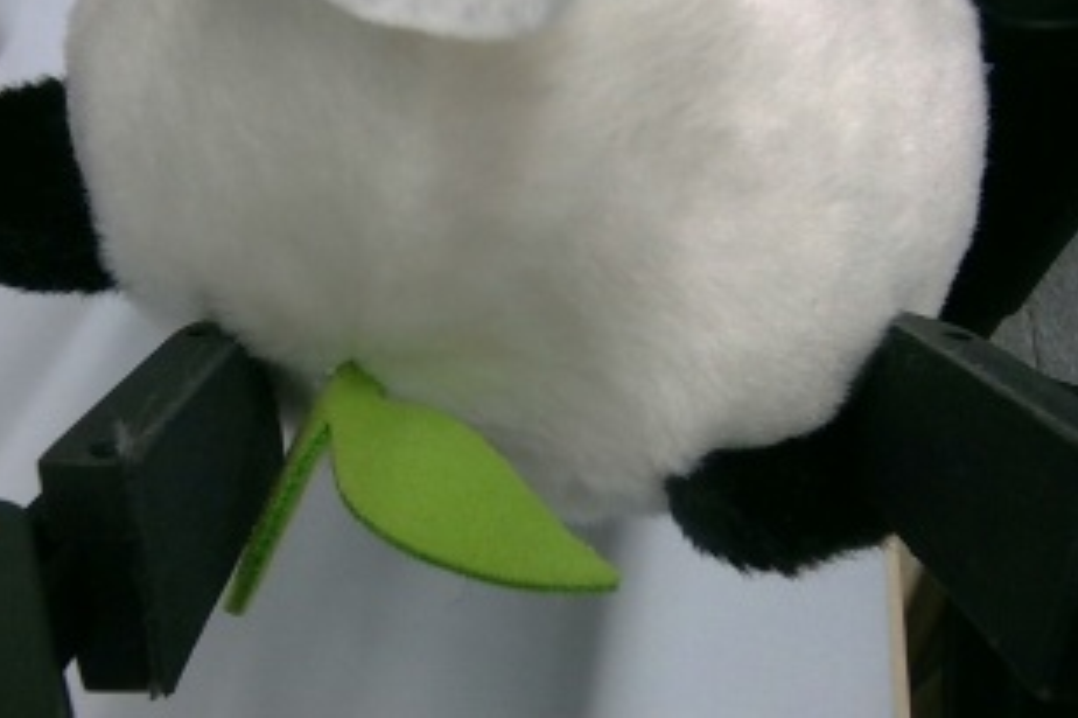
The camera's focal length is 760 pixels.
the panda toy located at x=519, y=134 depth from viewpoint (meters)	0.064
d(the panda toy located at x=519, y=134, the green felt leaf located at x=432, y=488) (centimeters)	3.3
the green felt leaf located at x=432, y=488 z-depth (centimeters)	7.0
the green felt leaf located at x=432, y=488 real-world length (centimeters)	3.1
